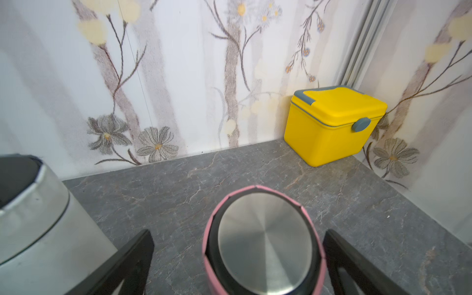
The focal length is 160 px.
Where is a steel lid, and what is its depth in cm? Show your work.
Pixel: (264, 236)
Edges: (218, 247), (312, 239)
Apparent size = sqrt((312 - 218)**2 + (247 - 239)**2) = 94 px
Physical size ~ 4.7 cm
Distance from the camera = focal length * physical size / apparent size = 160 * 4.7 / 94 = 8.0 cm
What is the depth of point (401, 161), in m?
0.46
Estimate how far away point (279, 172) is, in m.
0.42
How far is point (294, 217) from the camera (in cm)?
9.0
